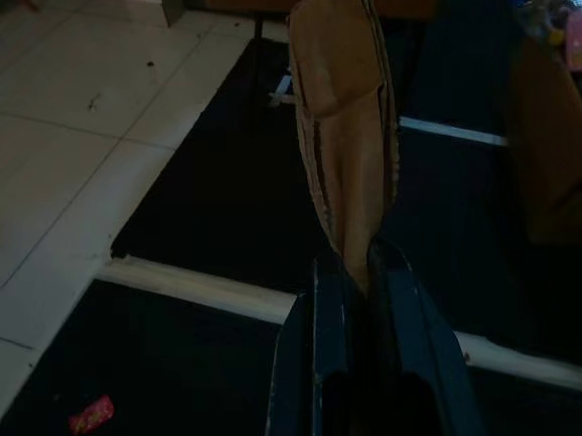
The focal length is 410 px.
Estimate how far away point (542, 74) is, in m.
0.88
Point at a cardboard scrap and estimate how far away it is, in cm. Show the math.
Pixel: (347, 109)
Opposite edges: (297, 131), (396, 119)
Apparent span = sqrt((396 - 297)^2 + (131 - 119)^2) = 100 px
True span: about 3.0 cm
Depth = focal length * true span / apparent span = 410 * 3.0 / 100 = 12.3 cm
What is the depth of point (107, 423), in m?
0.71
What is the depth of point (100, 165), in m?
1.08
